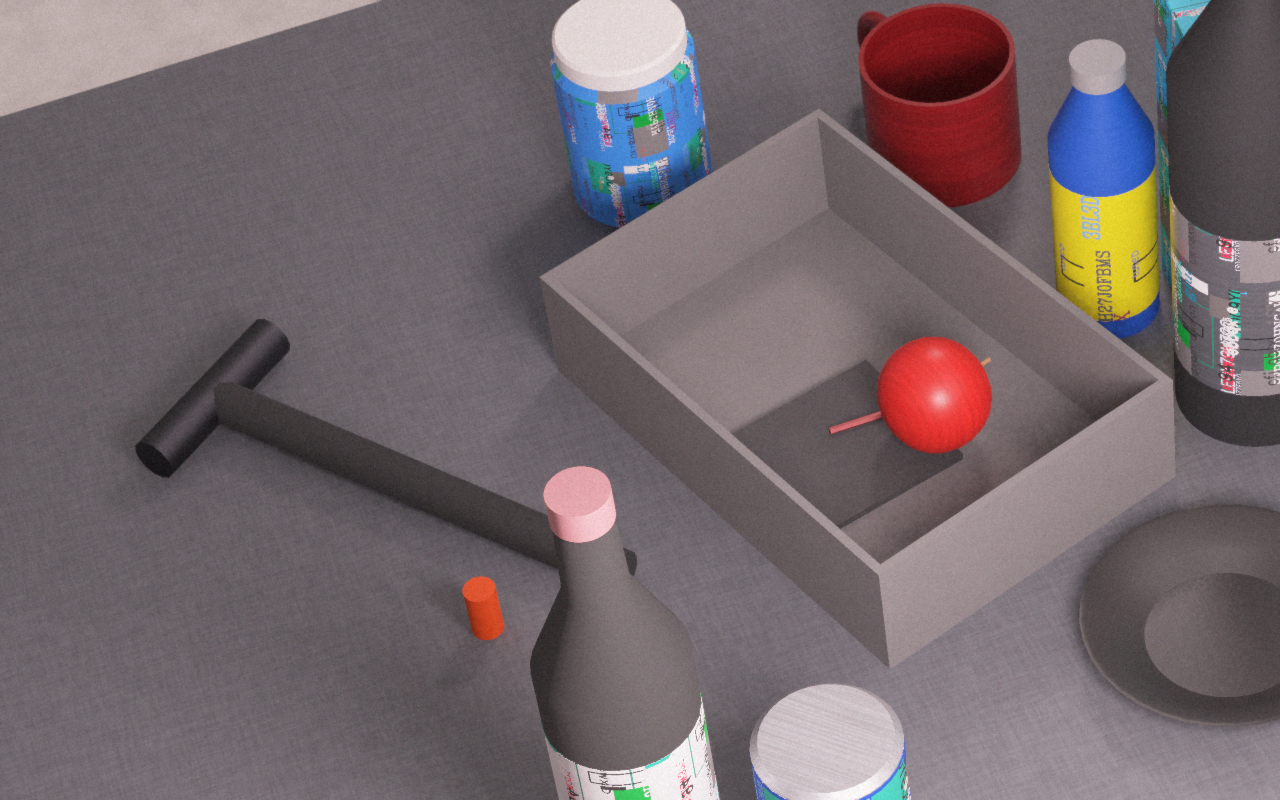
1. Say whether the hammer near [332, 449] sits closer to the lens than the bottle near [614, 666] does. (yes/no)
no
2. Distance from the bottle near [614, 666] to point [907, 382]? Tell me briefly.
Straight-line distance, point [907, 382] to the bottle near [614, 666]: 0.37m.
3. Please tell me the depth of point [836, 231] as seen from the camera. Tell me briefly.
The camera sees point [836, 231] at a depth of 2.14m.
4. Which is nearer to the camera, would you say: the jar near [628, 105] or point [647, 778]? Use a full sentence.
Of the jar near [628, 105] and point [647, 778], the one in front from the camera's view is point [647, 778].
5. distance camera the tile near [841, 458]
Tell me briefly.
From the lens, the tile near [841, 458] is about 2.00m away.
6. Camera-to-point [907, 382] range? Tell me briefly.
From the viewpoint of this photo, point [907, 382] is 1.96m away.
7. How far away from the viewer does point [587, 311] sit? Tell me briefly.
Looking through the camera, point [587, 311] is about 2.01m away.
